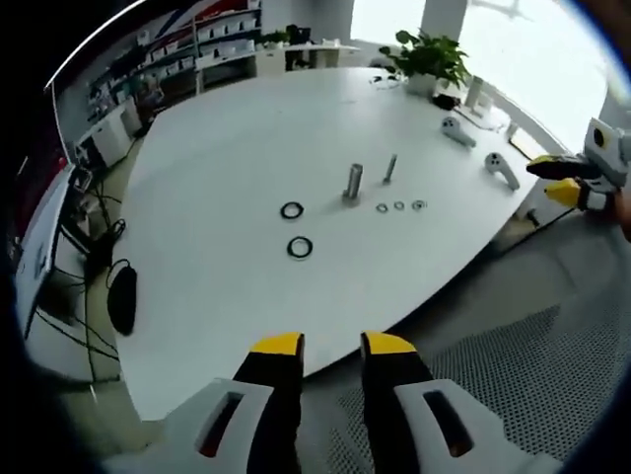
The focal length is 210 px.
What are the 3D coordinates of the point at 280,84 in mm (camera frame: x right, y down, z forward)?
(-214, -699, 723)

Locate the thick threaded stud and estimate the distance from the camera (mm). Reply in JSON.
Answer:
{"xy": [352, 184], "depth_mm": 317}

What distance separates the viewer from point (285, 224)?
0.310 m

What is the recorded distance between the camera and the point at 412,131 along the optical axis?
0.505m

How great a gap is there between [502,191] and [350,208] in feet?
1.455

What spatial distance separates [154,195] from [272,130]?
0.330 meters

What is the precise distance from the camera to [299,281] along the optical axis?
263 millimetres

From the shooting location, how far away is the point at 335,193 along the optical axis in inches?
13.74

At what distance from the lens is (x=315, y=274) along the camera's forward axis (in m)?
0.270

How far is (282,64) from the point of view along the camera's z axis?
86.74 inches

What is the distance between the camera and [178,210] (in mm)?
319

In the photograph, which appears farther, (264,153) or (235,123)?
(235,123)

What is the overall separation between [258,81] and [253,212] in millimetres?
910

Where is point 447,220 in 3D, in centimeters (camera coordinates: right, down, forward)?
(21.2, -3.8, 33.1)

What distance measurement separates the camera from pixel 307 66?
3.060m

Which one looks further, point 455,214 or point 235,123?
point 235,123

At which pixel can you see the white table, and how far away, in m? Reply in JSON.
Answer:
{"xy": [218, 158], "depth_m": 0.402}

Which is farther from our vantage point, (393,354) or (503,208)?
(503,208)

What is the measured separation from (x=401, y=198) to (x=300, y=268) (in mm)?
214

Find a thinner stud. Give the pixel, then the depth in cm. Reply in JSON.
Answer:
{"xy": [389, 167], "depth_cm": 34.1}
